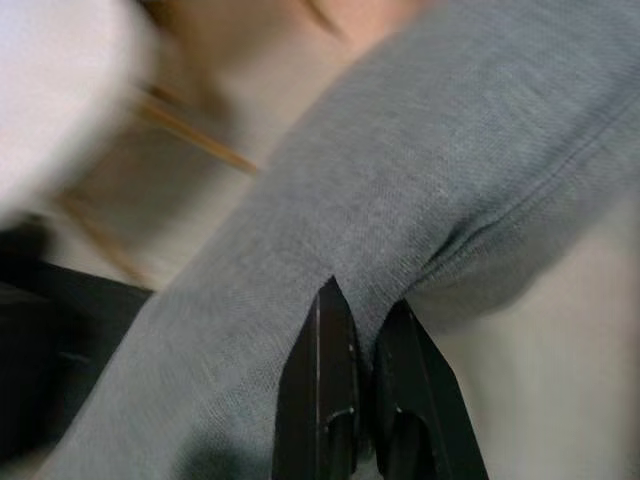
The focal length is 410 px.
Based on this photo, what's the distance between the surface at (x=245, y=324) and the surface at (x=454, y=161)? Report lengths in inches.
2.8 inches
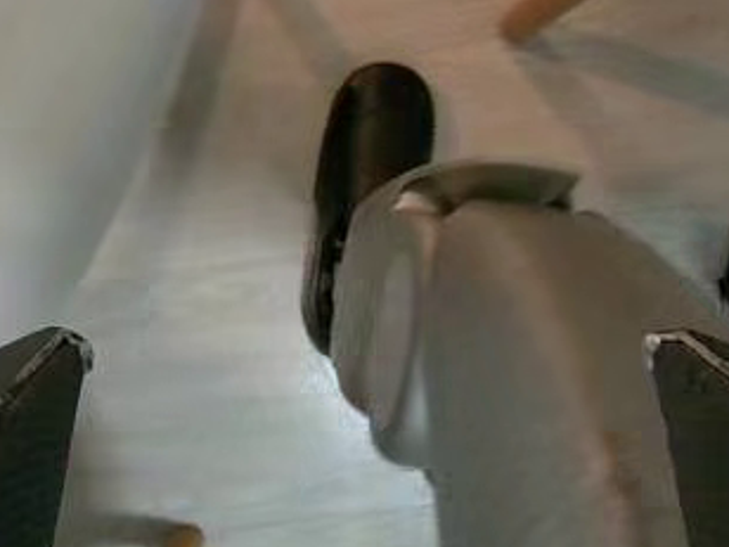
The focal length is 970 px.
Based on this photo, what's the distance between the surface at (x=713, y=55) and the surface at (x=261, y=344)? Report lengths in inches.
13.7 inches
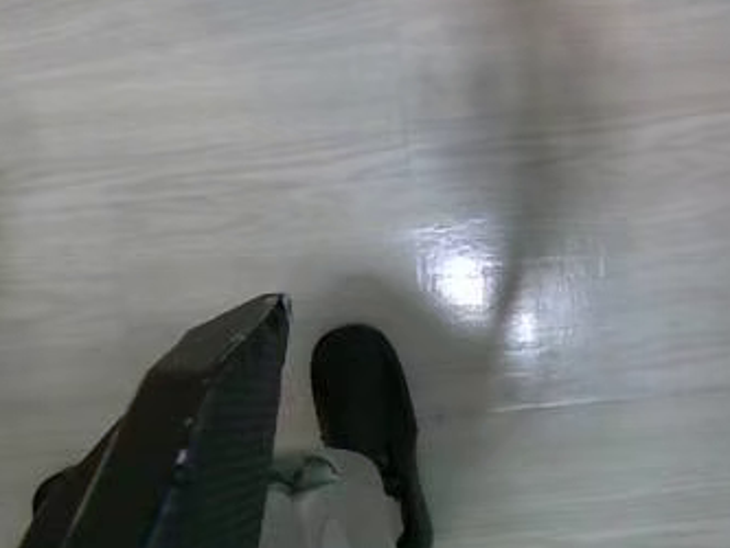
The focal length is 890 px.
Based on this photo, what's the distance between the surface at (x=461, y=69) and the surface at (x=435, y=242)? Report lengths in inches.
5.5 inches
